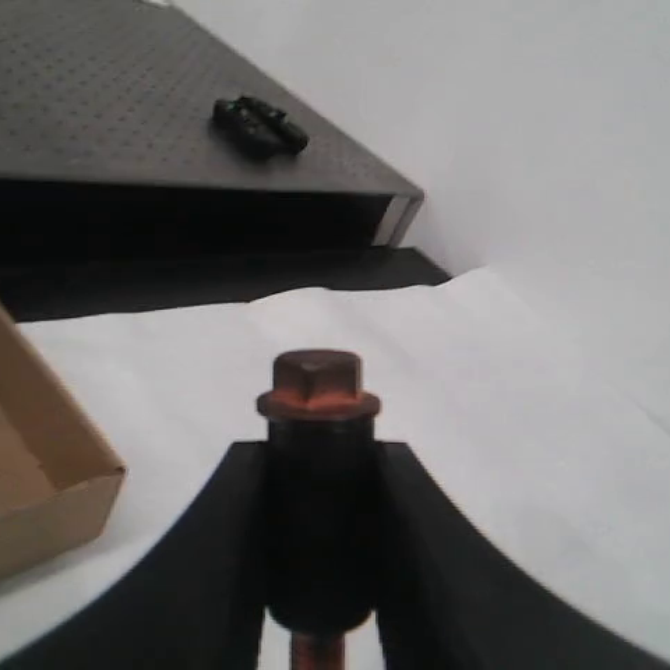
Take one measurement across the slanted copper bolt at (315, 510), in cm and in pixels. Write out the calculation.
Actual span ≈ 1.5 cm
Edges: (270, 510), (369, 510)
Span in pixels = 369 - 270 = 99 px
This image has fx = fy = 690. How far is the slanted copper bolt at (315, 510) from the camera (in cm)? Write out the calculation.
Depth = focal length * actual span / span in pixels = 690 * 1.5 / 99 = 10.5 cm
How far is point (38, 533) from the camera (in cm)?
30.0
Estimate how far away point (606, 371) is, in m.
0.747
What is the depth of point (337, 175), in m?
0.774
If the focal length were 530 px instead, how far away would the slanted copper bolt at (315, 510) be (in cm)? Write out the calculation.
Depth = focal length * actual span / span in pixels = 530 * 1.5 / 99 = 8.0 cm
